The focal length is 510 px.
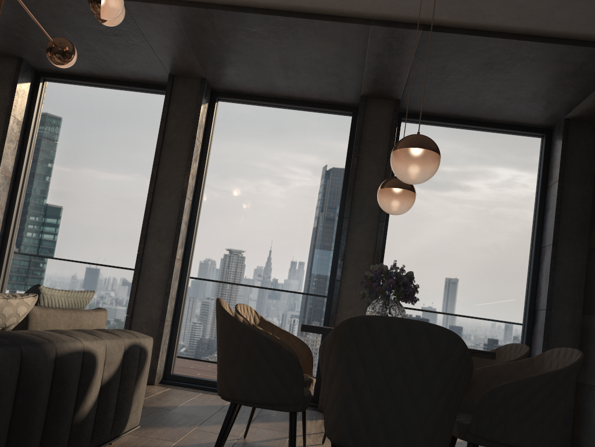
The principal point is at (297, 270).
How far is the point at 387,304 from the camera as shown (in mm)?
2681

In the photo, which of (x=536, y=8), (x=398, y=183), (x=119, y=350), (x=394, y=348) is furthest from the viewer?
(x=536, y=8)

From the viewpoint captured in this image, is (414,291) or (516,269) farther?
(516,269)

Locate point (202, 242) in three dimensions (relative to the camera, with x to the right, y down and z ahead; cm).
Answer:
(-96, -28, 519)

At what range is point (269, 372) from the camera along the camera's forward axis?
2.21m

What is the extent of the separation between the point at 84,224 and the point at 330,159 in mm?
2620

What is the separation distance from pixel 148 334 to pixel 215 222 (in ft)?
4.20

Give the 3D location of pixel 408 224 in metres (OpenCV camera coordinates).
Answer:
(1.10, -0.45, 5.09)

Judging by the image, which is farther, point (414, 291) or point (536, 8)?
point (536, 8)

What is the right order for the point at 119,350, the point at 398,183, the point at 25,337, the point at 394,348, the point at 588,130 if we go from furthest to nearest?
1. the point at 588,130
2. the point at 398,183
3. the point at 119,350
4. the point at 25,337
5. the point at 394,348

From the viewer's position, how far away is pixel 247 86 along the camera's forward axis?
5.11 m

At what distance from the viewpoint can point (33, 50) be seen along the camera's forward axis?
16.4 ft

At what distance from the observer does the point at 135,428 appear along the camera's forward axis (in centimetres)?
280

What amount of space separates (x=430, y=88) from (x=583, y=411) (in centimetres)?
311

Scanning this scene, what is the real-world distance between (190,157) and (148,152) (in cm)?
63

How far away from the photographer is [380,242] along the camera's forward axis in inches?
188

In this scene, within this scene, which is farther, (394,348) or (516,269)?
(516,269)

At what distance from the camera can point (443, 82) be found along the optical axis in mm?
4481

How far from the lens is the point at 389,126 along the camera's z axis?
493cm

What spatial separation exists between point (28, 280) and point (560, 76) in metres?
5.27

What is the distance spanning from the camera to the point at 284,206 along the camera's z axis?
518 cm

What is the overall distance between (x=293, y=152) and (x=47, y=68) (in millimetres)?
2730

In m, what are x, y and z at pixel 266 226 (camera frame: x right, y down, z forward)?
(-0.31, -0.44, 5.17)
